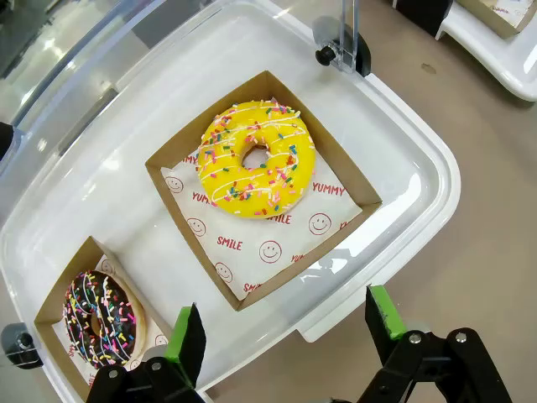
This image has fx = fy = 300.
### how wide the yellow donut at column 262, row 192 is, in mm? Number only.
88

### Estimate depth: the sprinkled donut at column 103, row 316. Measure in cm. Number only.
21.6

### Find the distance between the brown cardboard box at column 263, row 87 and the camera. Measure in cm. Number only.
24.0

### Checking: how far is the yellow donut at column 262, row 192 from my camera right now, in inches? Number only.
8.4

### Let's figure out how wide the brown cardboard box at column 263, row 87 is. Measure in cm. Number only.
13.2

